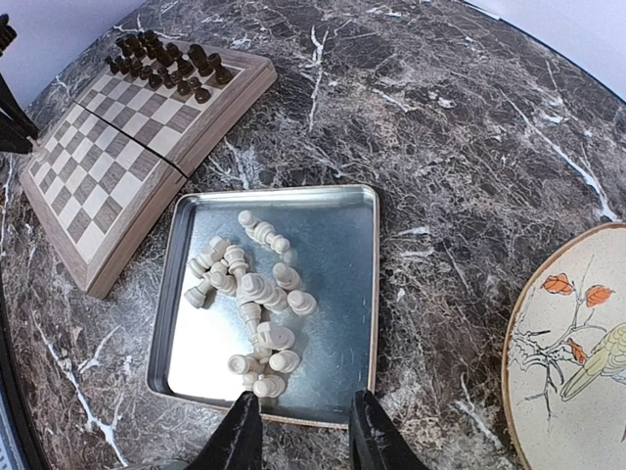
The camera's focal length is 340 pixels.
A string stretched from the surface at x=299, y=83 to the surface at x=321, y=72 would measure 1.0 inches.
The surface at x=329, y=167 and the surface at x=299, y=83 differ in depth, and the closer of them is the surface at x=329, y=167.
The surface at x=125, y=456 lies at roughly 8.4 inches from the camera.
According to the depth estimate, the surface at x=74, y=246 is 10.9 inches from the camera.
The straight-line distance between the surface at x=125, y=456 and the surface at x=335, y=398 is 7.5 inches.
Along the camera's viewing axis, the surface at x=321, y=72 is 12.4 inches out.
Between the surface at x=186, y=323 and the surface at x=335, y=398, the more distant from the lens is the surface at x=186, y=323.
